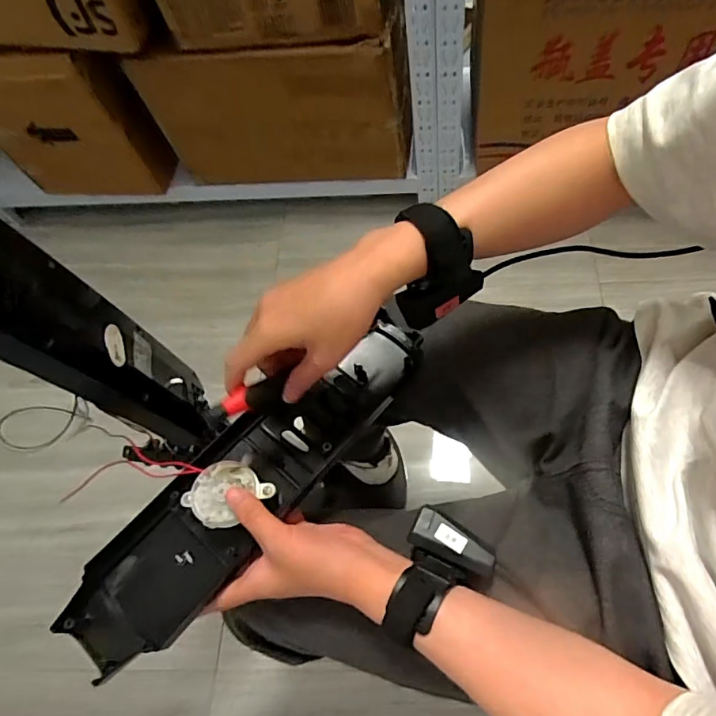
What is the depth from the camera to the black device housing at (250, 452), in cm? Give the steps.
Opposite edges: (396, 325), (84, 653)
Real size across the view ≈ 38.9 cm
Size in pixels = √((396 - 84)² + (653 - 325)²) = 453 px
Focal length ≈ 490 px
Distance = focal length · real size / size in pixels = 490 · 38.9 / 453 = 42.1 cm
